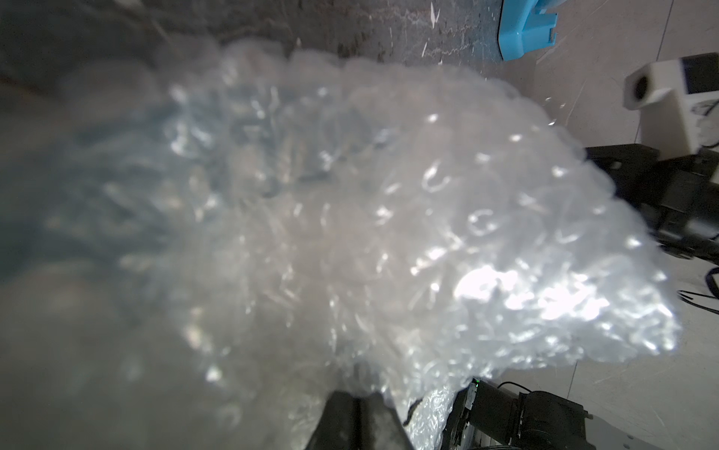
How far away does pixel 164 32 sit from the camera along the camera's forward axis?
4.7 centimetres

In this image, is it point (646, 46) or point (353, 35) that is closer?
point (353, 35)

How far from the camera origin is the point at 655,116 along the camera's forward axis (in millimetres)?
205

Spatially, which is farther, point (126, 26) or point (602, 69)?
point (602, 69)

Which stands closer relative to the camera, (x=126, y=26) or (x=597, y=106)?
(x=126, y=26)

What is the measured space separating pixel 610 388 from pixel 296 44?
0.92 metres

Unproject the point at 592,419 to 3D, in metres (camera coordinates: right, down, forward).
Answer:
(0.299, 0.240, 0.320)

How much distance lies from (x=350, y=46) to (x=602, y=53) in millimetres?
717

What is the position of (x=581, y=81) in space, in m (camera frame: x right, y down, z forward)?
(0.482, -0.275, 0.540)

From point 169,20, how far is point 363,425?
9.1cm

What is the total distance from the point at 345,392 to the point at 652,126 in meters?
0.30

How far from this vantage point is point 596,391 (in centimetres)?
61.8

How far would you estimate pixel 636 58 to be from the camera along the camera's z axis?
0.49 metres

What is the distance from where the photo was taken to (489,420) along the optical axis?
0.37 m

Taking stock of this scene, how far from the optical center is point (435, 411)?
0.860 feet

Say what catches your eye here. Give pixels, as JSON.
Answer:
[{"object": "bubble wrap", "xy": [369, 218]}]

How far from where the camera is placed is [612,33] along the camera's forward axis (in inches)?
19.75

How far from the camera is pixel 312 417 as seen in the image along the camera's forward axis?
8.0 centimetres
